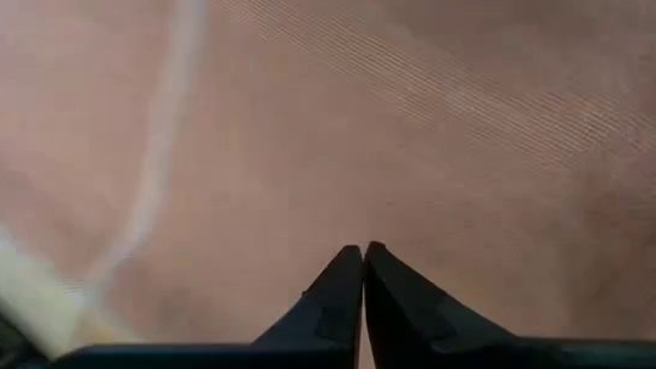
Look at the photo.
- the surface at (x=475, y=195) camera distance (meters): 0.114
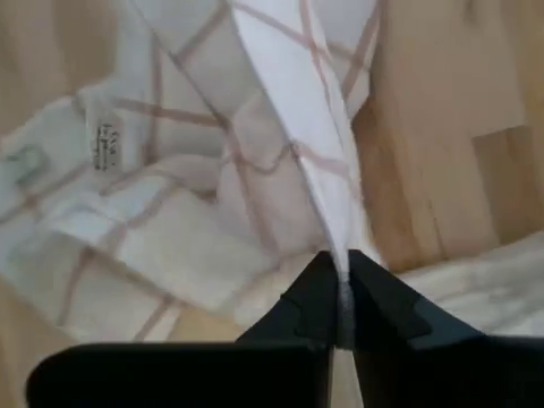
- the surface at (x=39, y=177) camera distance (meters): 0.265
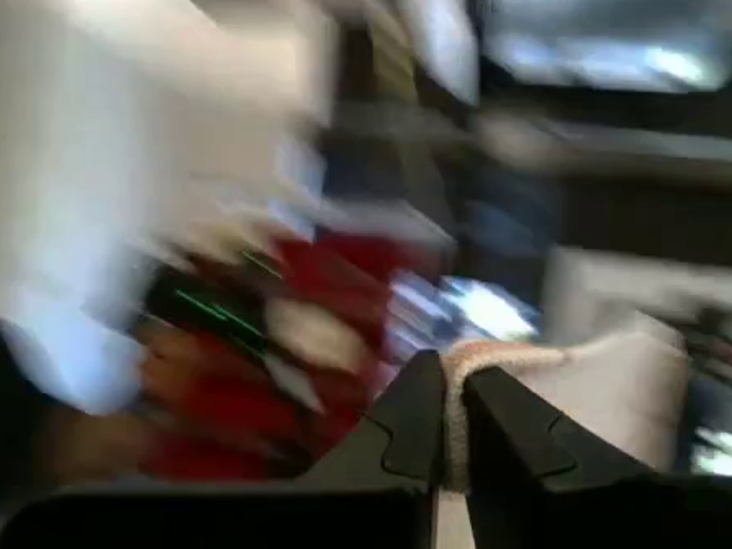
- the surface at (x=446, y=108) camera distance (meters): 2.542
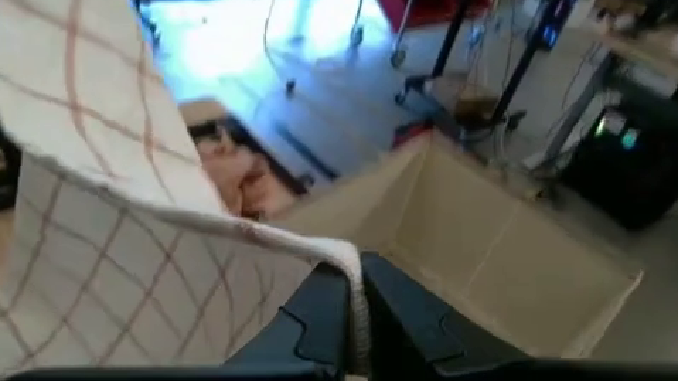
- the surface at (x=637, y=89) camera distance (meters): 2.546
